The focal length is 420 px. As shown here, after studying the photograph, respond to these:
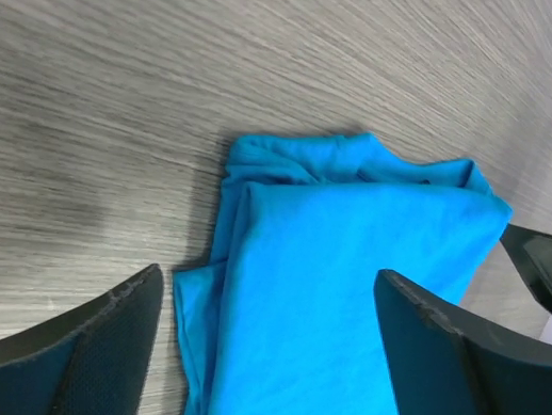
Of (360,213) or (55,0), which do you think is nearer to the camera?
(55,0)

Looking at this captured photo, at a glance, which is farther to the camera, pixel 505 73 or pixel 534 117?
pixel 534 117

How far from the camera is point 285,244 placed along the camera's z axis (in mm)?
193

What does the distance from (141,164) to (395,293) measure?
4.22 inches

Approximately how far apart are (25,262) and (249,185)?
0.090m

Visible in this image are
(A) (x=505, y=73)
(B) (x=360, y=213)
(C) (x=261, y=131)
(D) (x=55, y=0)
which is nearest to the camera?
(D) (x=55, y=0)

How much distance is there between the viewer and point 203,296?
0.193 m

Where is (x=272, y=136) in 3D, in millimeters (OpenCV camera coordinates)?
(-2, -34, 202)

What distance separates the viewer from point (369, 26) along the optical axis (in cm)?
22.1

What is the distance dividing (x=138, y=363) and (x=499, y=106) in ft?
1.109

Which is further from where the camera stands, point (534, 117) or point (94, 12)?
point (534, 117)

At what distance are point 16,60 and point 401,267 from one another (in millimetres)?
217

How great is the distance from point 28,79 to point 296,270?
0.133 metres

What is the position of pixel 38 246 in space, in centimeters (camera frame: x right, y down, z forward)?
(-8.5, 1.4, 15.0)

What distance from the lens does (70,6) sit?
0.446ft

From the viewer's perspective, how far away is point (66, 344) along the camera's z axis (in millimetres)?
79

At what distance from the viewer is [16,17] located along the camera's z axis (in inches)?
5.04

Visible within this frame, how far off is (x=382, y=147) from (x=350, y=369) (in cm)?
14.0

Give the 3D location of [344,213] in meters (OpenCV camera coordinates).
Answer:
(0.035, 0.003, 0.211)

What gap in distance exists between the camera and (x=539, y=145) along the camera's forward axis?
16.47 inches

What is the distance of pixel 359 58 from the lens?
0.224 metres

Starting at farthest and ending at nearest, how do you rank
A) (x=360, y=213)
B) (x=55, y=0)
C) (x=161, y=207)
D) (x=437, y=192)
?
(x=437, y=192)
(x=360, y=213)
(x=161, y=207)
(x=55, y=0)

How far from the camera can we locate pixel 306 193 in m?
0.195
